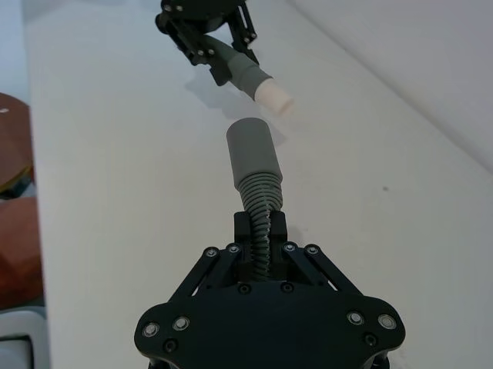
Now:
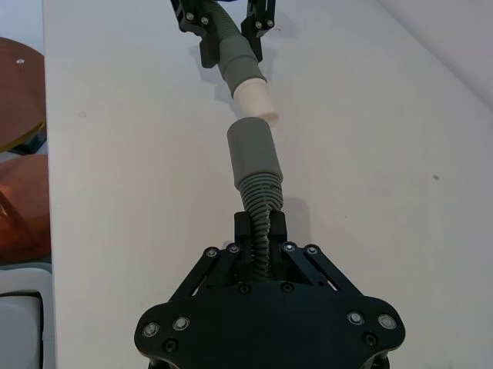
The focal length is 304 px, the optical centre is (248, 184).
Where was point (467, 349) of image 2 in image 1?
[411, 334]
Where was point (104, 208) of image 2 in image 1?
[90, 241]
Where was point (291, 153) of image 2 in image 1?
hidden
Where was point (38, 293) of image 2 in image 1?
[27, 336]
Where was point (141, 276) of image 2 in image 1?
[125, 297]
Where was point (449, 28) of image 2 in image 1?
[388, 58]
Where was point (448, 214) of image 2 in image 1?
[395, 220]
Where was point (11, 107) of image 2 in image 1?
out of view
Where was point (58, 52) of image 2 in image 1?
[43, 107]
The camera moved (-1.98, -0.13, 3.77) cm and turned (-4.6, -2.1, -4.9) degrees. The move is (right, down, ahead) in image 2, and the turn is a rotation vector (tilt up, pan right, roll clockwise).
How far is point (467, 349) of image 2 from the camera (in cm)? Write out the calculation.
Match in image 1: (411, 334)
Lens distortion: small
Corrected for the turn = (411, 334) rotated by (4.6, 2.1, 4.9) degrees = (407, 321)
Shift in x = 407 - 467 = -60 px
Pixels from centre = 407 - 248 = 159 px
Depth = (focal length · move right - pixels from centre · move ahead) / shift = (304 · (-1.98) - 159 · 3.77) / (-60) = (-601.92 - 599.43) / (-60) = -1201.35 / (-60) = 20.0 cm
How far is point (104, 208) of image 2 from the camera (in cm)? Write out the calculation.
Match in image 1: (90, 241)
Lens distortion: small
Corrected for the turn = (90, 241) rotated by (4.6, 2.1, 4.9) degrees = (102, 202)
Shift in y = 202 - 208 = -6 px, too small to triangulate
Depth ≈ 21.4 cm
